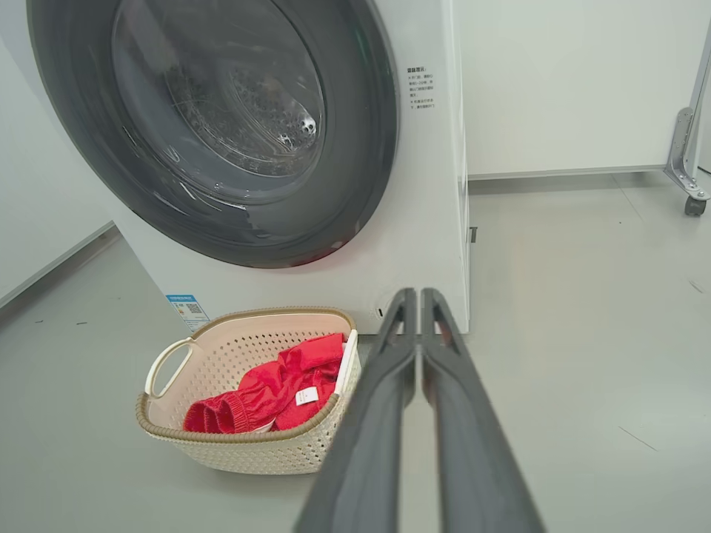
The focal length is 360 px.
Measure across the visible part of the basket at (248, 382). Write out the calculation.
Actual size ≈ 23.2 cm
Edges: (248, 312), (248, 473)
Size in pixels = 473 − 312 = 161 px
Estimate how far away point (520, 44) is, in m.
0.834
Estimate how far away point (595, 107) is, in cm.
89.4
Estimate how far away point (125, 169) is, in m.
0.491
